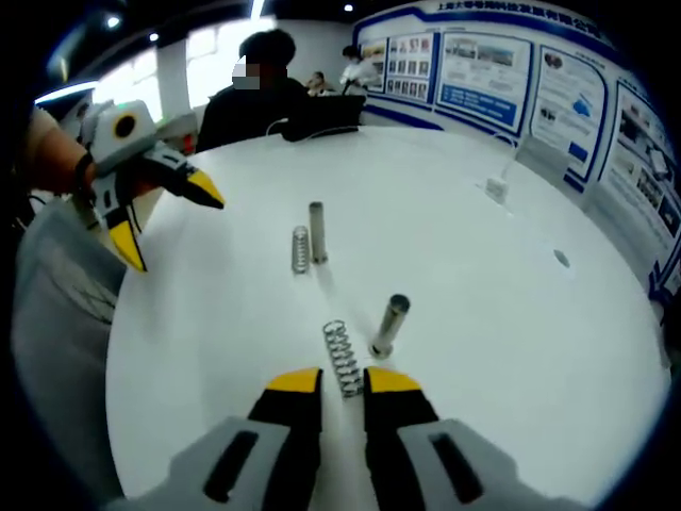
depth diff the spot at 180,110 - the spot at 374,298 (mm): 2420
distance camera to the spot at 516,192 (mm): 385
the spot at 479,417 distance from lens (mm): 106
depth to the spot at 202,376 (mm): 121
the spot at 226,93 depth (from camera) (mm): 509
the spot at 393,91 distance from lens (mm): 2655
the spot at 180,110 → the spot at 393,91 length (mm): 3866
